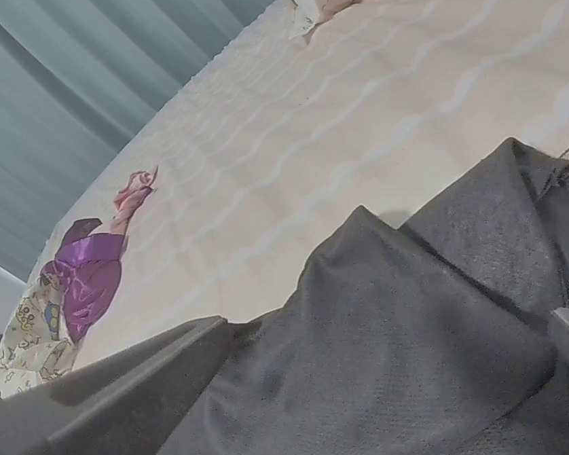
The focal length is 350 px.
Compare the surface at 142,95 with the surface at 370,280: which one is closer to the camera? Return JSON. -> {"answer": "surface at 370,280"}
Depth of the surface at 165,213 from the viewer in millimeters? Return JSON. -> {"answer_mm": 515}
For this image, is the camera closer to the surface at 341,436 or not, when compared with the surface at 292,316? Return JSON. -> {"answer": true}
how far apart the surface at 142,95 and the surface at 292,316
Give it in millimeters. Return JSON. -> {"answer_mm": 1681}
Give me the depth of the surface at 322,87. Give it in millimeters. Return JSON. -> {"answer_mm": 363}
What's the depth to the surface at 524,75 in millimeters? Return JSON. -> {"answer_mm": 172}
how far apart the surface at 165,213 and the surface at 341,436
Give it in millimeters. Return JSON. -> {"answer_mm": 430}
